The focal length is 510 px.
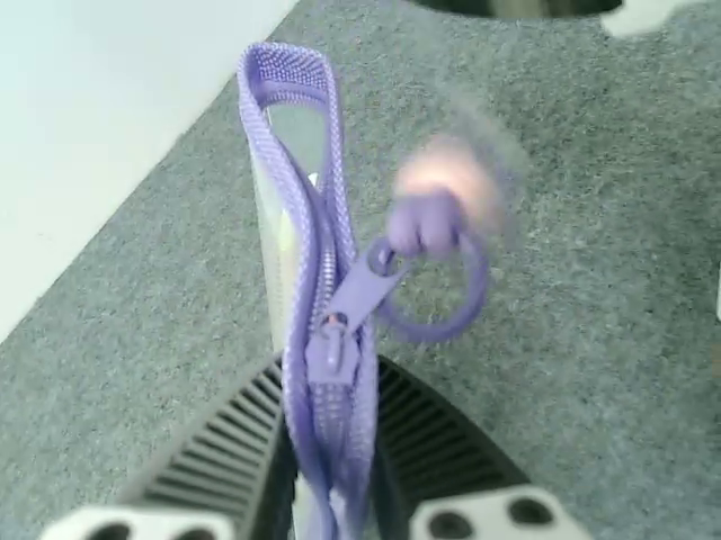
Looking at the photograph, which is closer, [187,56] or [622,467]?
[622,467]

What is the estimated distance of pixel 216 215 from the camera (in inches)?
17.79

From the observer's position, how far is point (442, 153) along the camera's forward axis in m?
0.385

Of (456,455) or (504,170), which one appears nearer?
(456,455)

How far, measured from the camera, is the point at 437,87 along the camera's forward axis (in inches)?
16.82

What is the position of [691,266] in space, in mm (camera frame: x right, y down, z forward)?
(178, -2, 273)

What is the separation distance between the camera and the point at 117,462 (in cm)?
35.2

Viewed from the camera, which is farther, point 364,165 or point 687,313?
point 364,165

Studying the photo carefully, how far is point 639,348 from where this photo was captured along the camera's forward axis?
26.2 cm

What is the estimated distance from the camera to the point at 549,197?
12.96 inches

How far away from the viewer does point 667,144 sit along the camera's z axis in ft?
1.038

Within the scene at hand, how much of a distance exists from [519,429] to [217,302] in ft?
0.790

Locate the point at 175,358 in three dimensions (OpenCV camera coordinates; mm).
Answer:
(-137, 66, 382)

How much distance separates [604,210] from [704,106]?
0.097 meters

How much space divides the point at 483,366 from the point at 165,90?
424 mm

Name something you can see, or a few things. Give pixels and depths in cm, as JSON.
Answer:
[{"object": "pouch", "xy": [295, 203], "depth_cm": 11.2}]

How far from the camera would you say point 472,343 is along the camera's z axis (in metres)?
0.297

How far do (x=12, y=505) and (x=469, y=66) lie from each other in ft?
1.600
